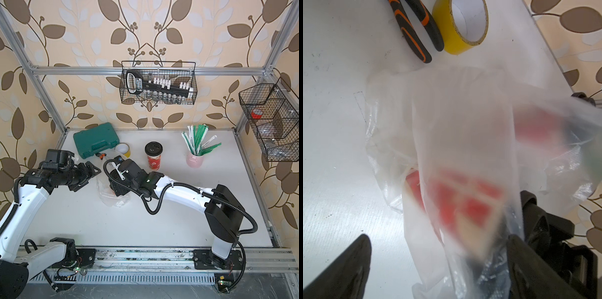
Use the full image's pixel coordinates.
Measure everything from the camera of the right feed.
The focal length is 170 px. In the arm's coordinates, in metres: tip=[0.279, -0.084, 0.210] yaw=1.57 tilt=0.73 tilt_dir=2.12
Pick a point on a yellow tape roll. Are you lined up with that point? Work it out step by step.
Yellow tape roll: pixel (462, 23)
Going straight down, the gripper lands at: (360, 172)
Error right in the image ≈ 0.191 m
Error up in the image ≈ 0.249 m
Image right, in the arm's axes = (cos(yaw), sin(yaw)) = (cos(1.57), sin(1.57)) = (0.001, 1.000)
Image up, in the arm's axes = (-sin(yaw), cos(yaw)) = (-1.000, 0.001)
Move = error right × image right + error up × image up = 0.191 × (0.001, 1.000) + 0.249 × (-1.000, 0.001) = (-0.249, 0.191) m
New position = tip + move = (0.279, -0.084) + (-0.249, 0.191) = (0.030, 0.107) m
Length of the move = √((-0.249)² + 0.191²) = 0.314 m
Lined up (within 0.02 m)? 0.314 ≥ 0.02, so no
